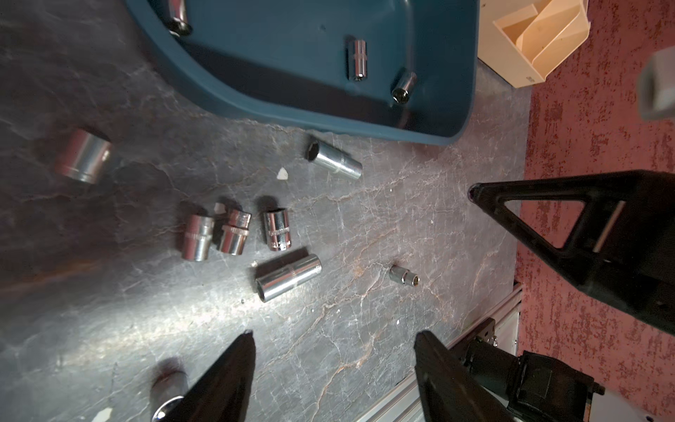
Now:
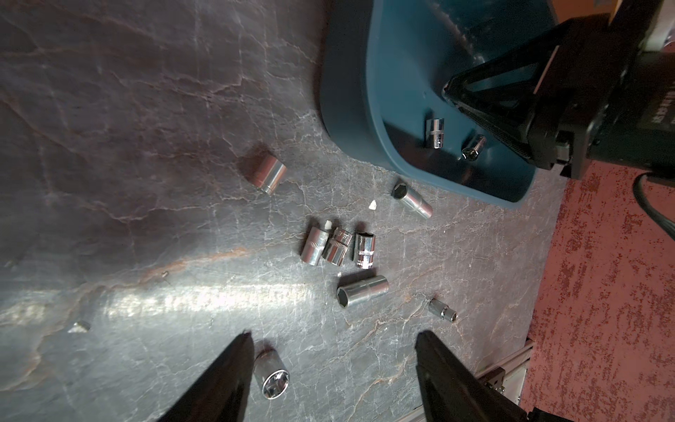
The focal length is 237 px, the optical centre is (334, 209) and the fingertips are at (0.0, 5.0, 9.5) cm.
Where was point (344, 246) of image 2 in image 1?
[242, 230]
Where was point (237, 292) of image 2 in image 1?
[92, 317]
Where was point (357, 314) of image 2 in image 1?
[294, 304]
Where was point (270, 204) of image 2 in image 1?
[113, 196]
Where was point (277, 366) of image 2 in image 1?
[174, 394]
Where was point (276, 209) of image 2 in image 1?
[125, 201]
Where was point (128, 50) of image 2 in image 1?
out of view
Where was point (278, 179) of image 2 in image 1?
[106, 161]
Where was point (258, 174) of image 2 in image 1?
[63, 158]
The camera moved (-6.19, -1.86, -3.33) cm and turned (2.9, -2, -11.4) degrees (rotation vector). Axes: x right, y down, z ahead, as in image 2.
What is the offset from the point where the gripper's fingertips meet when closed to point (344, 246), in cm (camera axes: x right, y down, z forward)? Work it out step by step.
In image 1: (242, 230)
Lens distortion: small
With the camera's turn undone = (242, 230) rotated by (-2.9, 2, 11.4) degrees = (248, 224)
Disparity in x = 248 − 344 = -96 px
Pixels from centre = 248 − 334 = -86 px
Depth = (focal length × move right − pixels from centre × move ahead) ÷ disparity = (237 × (-6.19) − (-86) × (-3.33)) ÷ (-96) = (-1467.03 − 286.38) ÷ (-96) = -1753.41 ÷ (-96) = 18.3 cm
Right of the camera ≈ 0.8 cm
Down from the camera ≈ 2.7 cm
Offset = (right, down, depth) − fingertips = (0.8, 2.7, 18.3) − (0.0, 5.0, 9.5) = (0.8, -2.3, 8.8) cm
Between the fingers? no
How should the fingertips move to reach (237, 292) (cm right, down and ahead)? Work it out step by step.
In image 1: (92, 317)
Lens distortion: small
With the camera's turn undone = (92, 317) rotated by (-2.9, 2, 11.4) degrees = (87, 279)
Disparity in x = 87 − 237 = -150 px
Pixels from centre = 87 − 334 = -247 px
Depth = (focal length × move right − pixels from centre × move ahead) ÷ disparity = (237 × (-6.19) − (-247) × (-3.33)) ÷ (-150) = (-1467.03 − 822.51) ÷ (-150) = -2289.54 ÷ (-150) = 15.3 cm
Right of the camera ≈ -6.3 cm
Down from the camera ≈ 5.0 cm
Offset = (right, down, depth) − fingertips = (-6.3, 5.0, 15.3) − (0.0, 5.0, 9.5) = (-6.3, 0.0, 5.8) cm
Between the fingers? no
